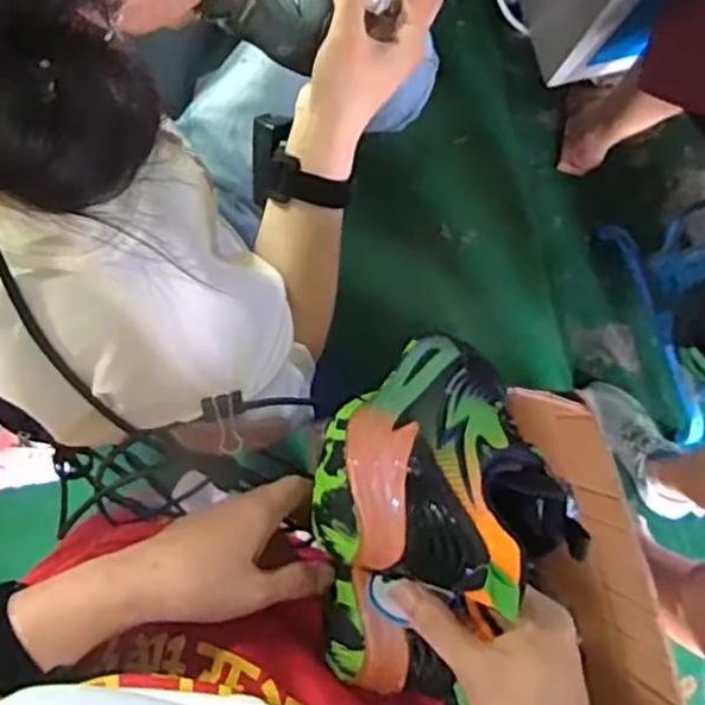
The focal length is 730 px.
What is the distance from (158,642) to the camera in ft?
1.404

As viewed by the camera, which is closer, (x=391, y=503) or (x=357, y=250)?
(x=391, y=503)

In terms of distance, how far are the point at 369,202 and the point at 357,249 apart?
0.091 meters

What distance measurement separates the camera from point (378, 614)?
0.437 metres

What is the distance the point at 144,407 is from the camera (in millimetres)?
417

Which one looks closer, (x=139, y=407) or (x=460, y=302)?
(x=139, y=407)

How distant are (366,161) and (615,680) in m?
0.895

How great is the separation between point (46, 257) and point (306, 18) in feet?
0.870

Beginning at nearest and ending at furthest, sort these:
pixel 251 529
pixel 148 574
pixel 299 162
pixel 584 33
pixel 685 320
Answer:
pixel 148 574
pixel 251 529
pixel 299 162
pixel 685 320
pixel 584 33

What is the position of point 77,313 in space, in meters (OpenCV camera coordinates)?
(-0.133, -0.019, 0.341)

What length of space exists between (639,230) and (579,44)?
34.7 cm

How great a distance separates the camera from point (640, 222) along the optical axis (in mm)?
1369

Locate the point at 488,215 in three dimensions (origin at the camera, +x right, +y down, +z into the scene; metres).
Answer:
(0.244, -0.256, 1.387)

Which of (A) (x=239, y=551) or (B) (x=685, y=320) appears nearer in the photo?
(A) (x=239, y=551)

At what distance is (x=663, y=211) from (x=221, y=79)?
916 millimetres

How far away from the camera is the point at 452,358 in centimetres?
53.9

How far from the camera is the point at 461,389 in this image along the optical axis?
49.5cm

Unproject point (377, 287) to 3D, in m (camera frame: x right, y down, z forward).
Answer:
(0.042, -0.127, 1.406)

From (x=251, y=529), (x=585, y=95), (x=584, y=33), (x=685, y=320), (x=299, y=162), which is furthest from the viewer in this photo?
(x=585, y=95)

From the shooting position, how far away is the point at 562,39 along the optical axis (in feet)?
4.090

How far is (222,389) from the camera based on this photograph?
44.2 centimetres

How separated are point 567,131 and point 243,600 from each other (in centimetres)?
120.4

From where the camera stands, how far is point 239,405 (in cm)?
45.0
